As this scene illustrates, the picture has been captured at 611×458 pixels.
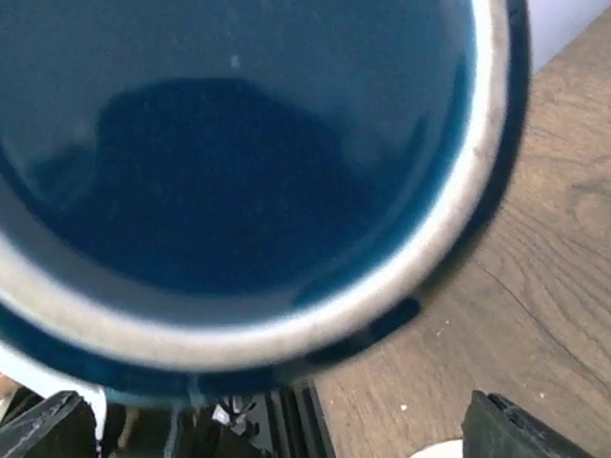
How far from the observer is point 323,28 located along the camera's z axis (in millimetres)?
64

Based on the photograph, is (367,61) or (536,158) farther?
(536,158)

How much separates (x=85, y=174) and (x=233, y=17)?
25mm

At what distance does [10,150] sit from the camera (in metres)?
0.059

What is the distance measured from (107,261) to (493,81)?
4.9 centimetres

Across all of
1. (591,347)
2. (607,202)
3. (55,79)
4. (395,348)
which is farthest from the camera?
(395,348)

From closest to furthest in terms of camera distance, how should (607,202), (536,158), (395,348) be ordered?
1. (607,202)
2. (395,348)
3. (536,158)

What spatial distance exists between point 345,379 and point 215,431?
0.125 metres

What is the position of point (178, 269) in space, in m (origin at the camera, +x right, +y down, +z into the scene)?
(-0.015, 0.005, 0.064)

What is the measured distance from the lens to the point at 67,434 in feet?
0.263

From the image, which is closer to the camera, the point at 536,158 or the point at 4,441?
the point at 4,441

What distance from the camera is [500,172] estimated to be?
0.068 meters

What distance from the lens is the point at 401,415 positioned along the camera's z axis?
0.419 meters

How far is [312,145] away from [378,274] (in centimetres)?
1.7

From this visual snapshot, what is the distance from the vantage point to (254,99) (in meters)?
0.063

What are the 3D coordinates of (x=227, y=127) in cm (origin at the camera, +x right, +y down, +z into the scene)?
(-0.9, -1.2, 6.3)

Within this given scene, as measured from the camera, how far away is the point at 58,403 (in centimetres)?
8.2

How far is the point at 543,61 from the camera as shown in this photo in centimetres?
70.2

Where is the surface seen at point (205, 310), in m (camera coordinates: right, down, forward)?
(-0.012, 0.009, 0.063)

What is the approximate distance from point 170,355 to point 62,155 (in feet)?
0.084

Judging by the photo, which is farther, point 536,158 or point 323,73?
point 536,158

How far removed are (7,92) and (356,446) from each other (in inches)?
16.49

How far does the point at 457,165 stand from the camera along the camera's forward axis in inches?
2.57
